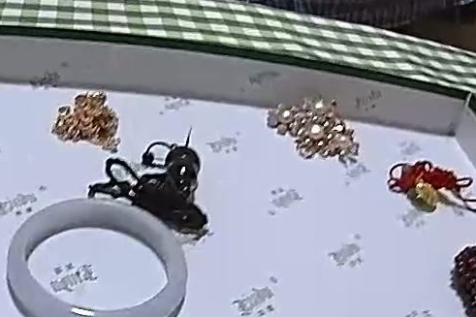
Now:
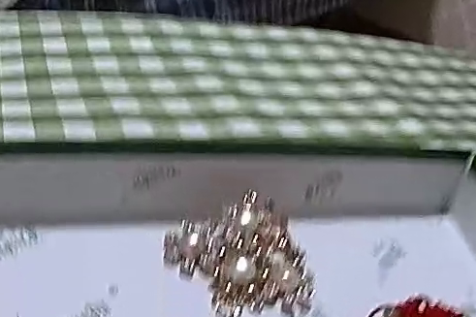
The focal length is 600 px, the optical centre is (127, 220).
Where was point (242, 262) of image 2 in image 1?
[316, 127]
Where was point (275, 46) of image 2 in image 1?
[341, 32]
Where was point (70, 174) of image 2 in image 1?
[214, 66]
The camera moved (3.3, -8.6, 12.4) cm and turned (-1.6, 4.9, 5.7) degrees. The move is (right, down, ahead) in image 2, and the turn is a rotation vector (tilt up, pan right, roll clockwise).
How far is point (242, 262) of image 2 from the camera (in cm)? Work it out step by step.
Same point in image 1: (316, 127)
Lens distortion: too large to triangulate
Estimated depth: about 21.0 cm
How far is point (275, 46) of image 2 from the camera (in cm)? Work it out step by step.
Same point in image 1: (341, 32)
Lens distortion: too large to triangulate
Estimated depth: about 41.9 cm
